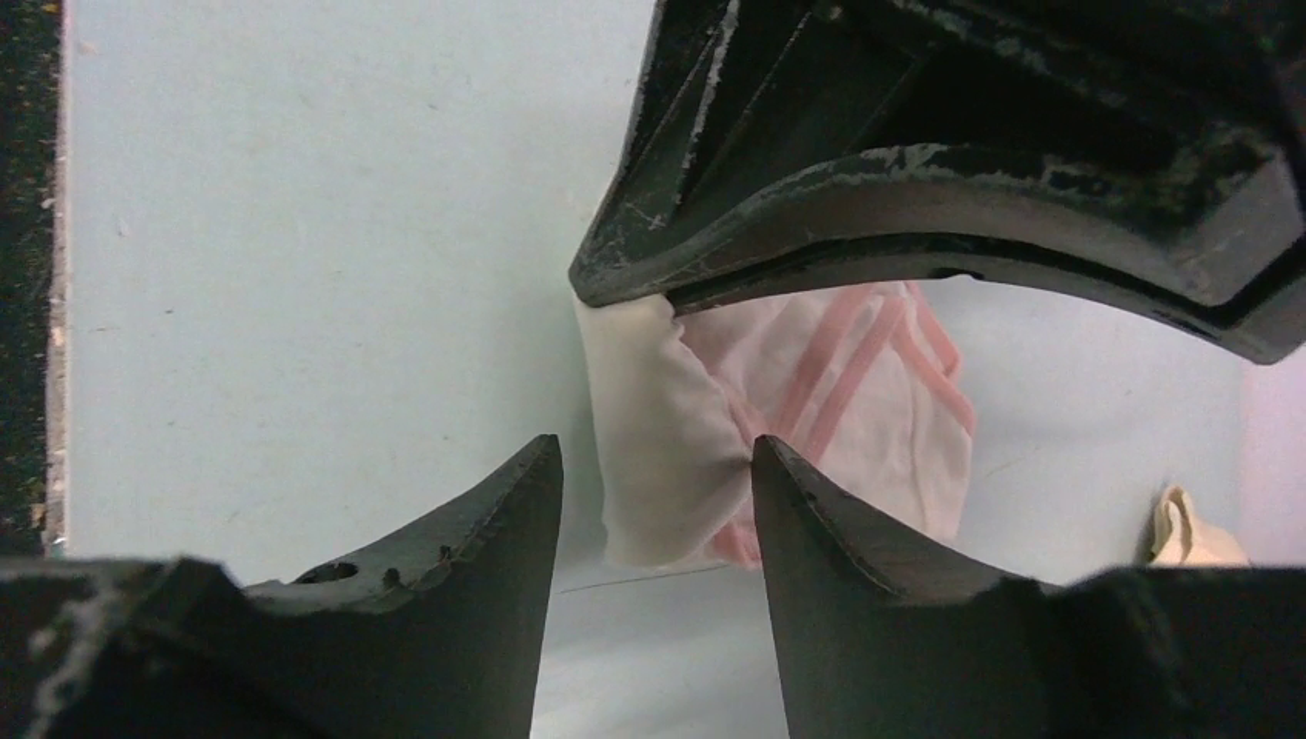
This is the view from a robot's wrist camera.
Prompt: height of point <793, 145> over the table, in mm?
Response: about 76 mm

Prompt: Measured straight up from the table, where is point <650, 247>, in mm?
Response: about 41 mm

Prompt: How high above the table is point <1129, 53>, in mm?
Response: about 127 mm

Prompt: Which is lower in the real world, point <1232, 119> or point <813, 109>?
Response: point <813, 109>

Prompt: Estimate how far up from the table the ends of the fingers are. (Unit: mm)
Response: about 27 mm

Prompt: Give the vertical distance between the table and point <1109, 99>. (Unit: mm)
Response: about 125 mm

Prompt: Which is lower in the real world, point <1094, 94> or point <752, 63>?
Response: point <752, 63>

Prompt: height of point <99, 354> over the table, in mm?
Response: about 0 mm

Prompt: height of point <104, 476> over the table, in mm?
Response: about 0 mm

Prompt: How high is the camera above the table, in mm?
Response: about 148 mm

